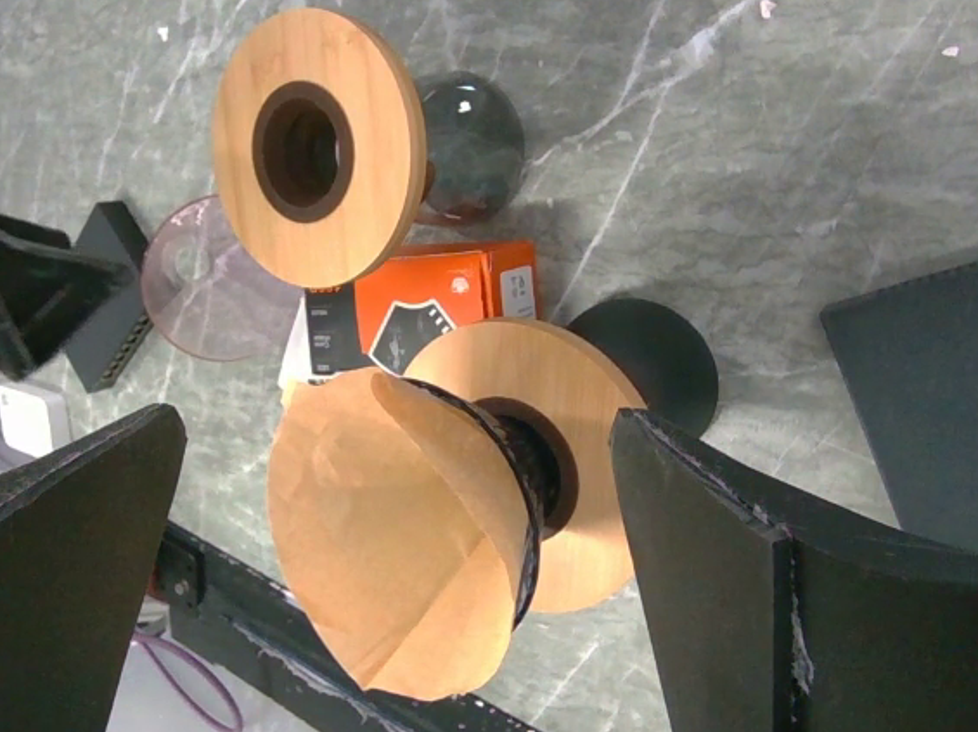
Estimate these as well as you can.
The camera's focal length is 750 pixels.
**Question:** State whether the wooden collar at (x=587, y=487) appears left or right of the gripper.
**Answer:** right

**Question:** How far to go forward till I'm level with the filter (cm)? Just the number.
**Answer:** 3.2

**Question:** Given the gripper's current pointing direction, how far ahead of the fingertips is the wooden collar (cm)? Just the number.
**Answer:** 5.3

